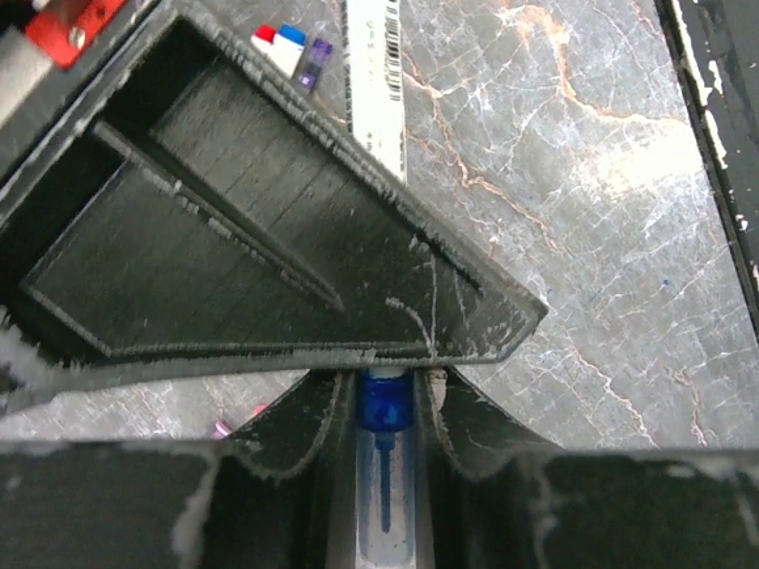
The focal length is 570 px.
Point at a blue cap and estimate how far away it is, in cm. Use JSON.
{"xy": [384, 404], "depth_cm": 11.3}
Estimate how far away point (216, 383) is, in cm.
36.5
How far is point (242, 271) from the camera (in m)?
0.097
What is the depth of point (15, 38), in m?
0.078
